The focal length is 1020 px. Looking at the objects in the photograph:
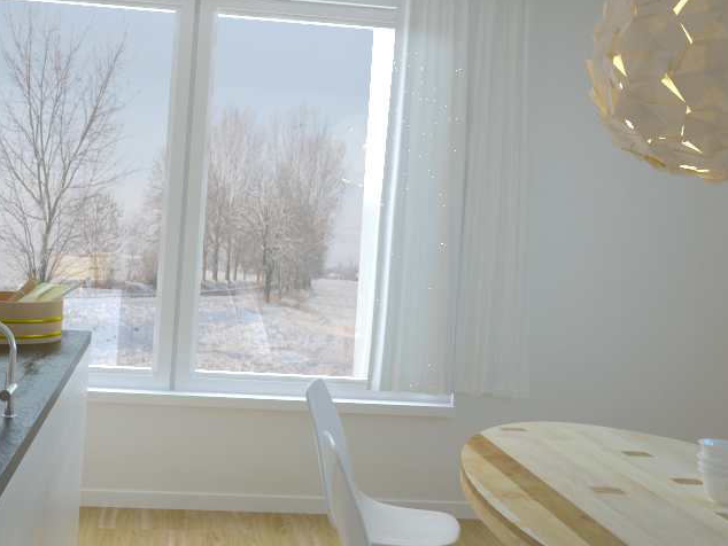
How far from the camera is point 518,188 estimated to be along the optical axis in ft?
16.4

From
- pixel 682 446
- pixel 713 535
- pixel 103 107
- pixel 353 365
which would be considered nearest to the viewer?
pixel 713 535

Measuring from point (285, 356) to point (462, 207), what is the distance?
3.68 ft

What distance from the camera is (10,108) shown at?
15.3ft

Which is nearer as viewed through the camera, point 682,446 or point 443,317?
point 682,446

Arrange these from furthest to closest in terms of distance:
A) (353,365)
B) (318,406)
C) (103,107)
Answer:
(353,365) > (103,107) > (318,406)

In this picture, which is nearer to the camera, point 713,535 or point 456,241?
point 713,535

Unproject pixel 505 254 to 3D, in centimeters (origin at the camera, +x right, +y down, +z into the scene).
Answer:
(68, -10, 500)

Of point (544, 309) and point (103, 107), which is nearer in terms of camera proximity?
point (103, 107)

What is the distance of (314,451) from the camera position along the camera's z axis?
16.3ft

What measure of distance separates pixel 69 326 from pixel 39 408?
8.38 feet

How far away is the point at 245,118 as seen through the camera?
4.88 metres

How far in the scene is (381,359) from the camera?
16.0 feet

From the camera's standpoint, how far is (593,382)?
17.0 ft

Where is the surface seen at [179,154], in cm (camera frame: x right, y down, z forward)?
(-88, -57, 480)

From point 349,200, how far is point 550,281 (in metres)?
1.07

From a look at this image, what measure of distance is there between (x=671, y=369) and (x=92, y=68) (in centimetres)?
322

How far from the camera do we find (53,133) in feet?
15.5

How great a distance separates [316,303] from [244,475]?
0.89 metres

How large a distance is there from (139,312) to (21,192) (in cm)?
80

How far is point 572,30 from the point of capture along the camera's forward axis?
506 centimetres

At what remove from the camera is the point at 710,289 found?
17.3 feet

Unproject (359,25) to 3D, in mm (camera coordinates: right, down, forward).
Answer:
(-18, -1216, 4934)
